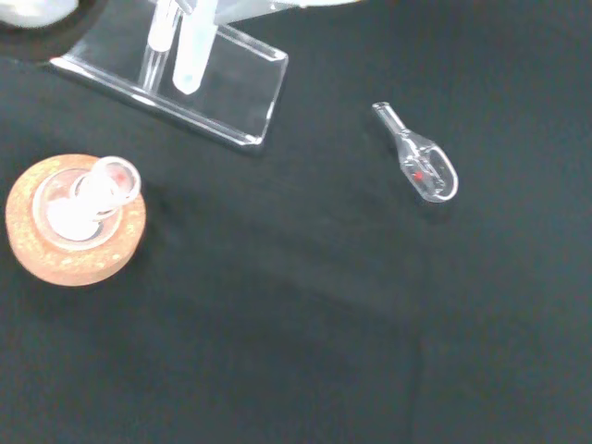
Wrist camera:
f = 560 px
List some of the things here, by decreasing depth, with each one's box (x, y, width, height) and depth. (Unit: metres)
1. clear glass flask: [373, 102, 85, 101]; 0.500 m
2. clear acrylic stand: [51, 0, 238, 152]; 0.460 m
3. round cork stand: [6, 154, 140, 133]; 0.340 m
4. clear glass flask: [32, 156, 109, 95]; 0.333 m

